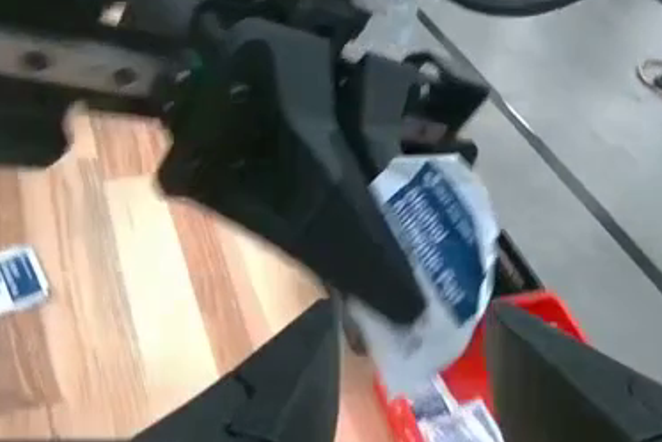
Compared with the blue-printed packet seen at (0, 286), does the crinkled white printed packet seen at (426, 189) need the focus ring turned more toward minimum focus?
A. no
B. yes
B
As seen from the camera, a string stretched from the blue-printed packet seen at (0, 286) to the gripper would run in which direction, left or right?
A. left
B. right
B
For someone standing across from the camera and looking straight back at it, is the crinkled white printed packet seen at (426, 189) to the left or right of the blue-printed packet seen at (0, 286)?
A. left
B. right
A
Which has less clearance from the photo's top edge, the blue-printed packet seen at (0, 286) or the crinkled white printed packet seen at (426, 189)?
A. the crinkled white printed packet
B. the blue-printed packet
A
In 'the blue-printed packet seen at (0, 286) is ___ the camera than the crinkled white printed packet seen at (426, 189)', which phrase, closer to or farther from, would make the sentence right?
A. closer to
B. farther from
B
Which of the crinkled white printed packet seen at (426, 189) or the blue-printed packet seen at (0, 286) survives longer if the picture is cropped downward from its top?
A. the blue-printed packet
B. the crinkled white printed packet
A
